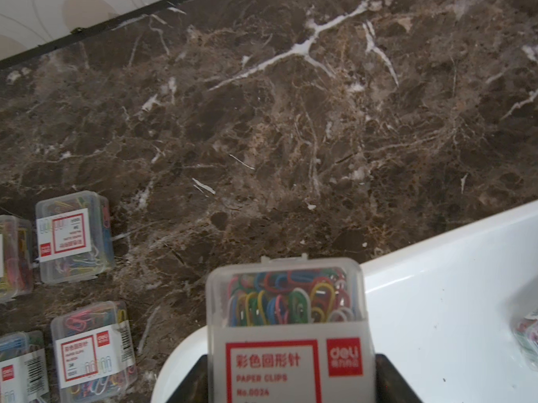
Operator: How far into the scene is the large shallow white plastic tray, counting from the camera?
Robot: Around 21.7 centimetres
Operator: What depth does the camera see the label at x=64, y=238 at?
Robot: Around 22.3 centimetres
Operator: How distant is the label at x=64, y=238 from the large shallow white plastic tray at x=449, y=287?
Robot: Around 32.6 centimetres
